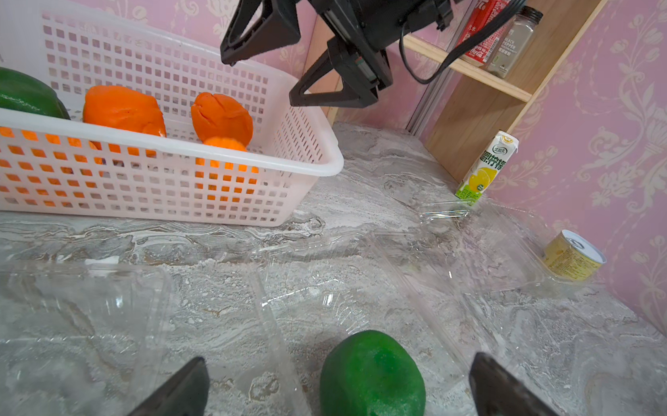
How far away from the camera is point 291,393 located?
0.20 meters

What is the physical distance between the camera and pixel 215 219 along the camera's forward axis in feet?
0.92

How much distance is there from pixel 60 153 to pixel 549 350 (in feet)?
1.70

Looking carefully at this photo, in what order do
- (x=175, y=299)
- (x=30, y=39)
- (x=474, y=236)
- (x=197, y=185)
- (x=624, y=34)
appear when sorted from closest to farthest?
(x=175, y=299), (x=197, y=185), (x=30, y=39), (x=474, y=236), (x=624, y=34)

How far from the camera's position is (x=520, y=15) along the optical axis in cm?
48.5

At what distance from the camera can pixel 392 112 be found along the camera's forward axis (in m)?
0.80

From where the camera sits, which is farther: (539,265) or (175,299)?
(539,265)

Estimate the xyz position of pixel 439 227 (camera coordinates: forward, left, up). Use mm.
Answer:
(456, -184, -32)

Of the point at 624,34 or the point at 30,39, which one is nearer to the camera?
the point at 30,39

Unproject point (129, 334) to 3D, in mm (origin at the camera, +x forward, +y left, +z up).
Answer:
(190, 143, -84)

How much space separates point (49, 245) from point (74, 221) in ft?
0.09

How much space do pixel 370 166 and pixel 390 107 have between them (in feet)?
1.05

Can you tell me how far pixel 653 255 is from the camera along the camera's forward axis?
50.1cm

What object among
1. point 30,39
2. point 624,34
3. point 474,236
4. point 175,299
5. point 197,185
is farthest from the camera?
point 624,34

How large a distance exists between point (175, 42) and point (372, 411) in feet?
1.41

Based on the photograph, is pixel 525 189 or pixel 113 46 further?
pixel 525 189

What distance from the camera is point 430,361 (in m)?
0.26

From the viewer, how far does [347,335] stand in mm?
246

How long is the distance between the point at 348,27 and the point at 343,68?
0.100ft

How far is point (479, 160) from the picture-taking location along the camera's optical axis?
537 mm

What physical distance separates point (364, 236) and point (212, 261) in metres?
0.19

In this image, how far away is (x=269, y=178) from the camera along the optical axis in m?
0.25

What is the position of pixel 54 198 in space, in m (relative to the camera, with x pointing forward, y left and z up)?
(0.218, 0.221, 0.007)
